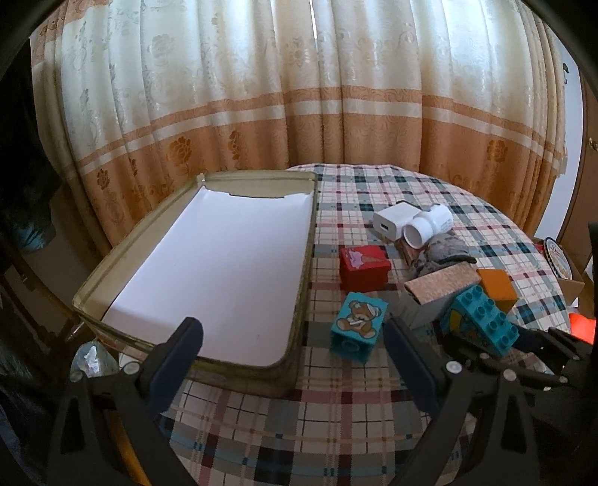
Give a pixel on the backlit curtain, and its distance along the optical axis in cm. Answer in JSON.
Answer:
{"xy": [299, 75], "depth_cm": 39.6}

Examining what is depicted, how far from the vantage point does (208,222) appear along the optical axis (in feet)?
0.970

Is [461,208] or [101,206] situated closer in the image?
[461,208]

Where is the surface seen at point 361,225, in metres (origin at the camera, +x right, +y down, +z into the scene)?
(0.092, -0.040, 0.290)

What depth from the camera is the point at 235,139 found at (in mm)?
505

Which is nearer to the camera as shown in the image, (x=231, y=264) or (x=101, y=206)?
(x=231, y=264)

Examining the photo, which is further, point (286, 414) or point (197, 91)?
point (197, 91)

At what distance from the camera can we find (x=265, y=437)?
110 millimetres

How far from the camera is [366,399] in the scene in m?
0.126

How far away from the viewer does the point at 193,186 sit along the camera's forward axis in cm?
32.6

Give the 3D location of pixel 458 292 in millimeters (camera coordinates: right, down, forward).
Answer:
(130, 29, 143)

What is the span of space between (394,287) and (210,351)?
0.568 ft

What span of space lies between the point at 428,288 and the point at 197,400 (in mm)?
188

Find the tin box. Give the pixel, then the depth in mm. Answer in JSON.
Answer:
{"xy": [303, 284], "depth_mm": 147}

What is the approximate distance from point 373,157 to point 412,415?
512mm

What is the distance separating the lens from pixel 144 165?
0.573 metres

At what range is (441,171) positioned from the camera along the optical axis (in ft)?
1.536

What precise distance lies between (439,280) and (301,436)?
0.149m

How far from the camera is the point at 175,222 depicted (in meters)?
0.292
